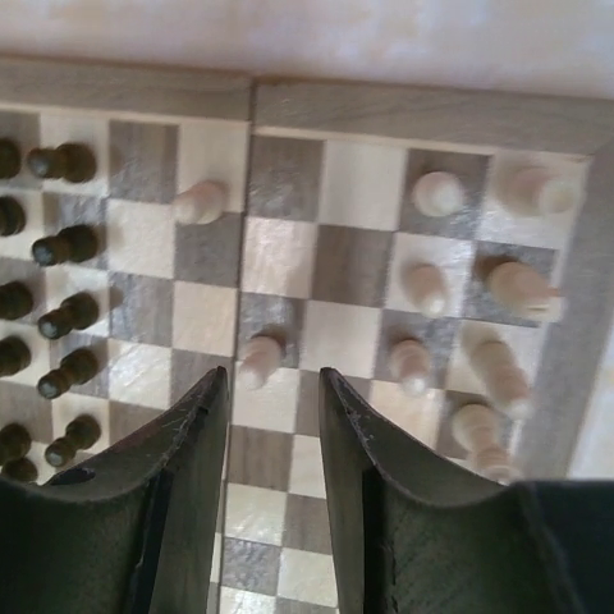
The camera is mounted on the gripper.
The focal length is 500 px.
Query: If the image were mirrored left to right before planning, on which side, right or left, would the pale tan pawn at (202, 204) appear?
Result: right
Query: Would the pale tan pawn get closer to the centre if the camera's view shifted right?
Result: no
